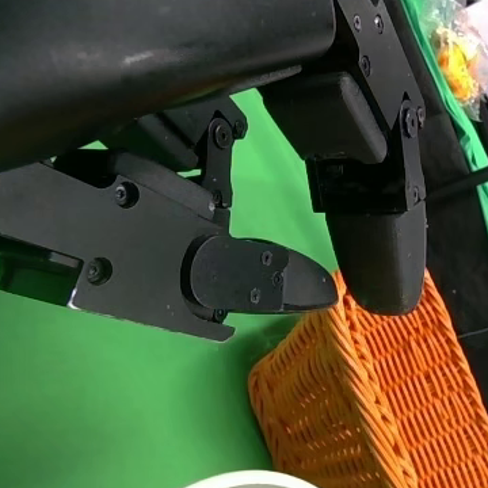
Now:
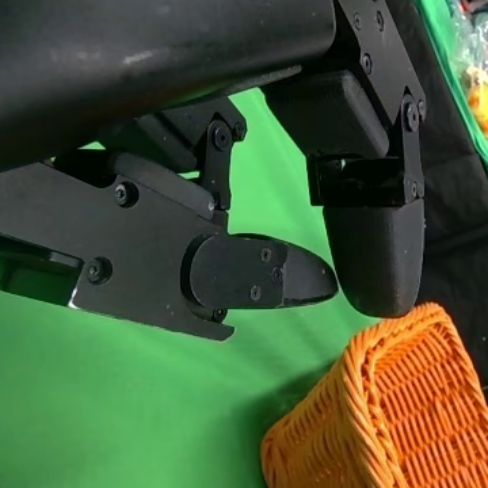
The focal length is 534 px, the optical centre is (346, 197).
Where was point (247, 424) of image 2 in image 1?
[234, 359]
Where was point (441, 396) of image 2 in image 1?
[415, 335]
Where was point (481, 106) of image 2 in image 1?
[451, 66]
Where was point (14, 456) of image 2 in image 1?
[21, 379]
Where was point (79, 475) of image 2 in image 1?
[82, 398]
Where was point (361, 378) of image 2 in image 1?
[343, 308]
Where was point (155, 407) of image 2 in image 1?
[148, 340]
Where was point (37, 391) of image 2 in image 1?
[38, 322]
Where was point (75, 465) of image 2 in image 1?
[77, 390]
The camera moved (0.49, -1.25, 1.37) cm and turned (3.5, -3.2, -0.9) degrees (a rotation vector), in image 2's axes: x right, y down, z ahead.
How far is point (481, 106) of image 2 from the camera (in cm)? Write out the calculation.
Match in image 1: (451, 66)
Lens distortion: small
Corrected for the turn = (451, 66) rotated by (-3.5, 3.2, 0.9) degrees = (483, 101)
Parallax in y = 101 - 106 = -5 px, too small to triangulate
Estimated depth: about 92.3 cm
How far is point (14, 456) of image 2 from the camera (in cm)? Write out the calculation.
Match in image 1: (21, 379)
Lens distortion: too large to triangulate
Estimated depth: about 18.1 cm
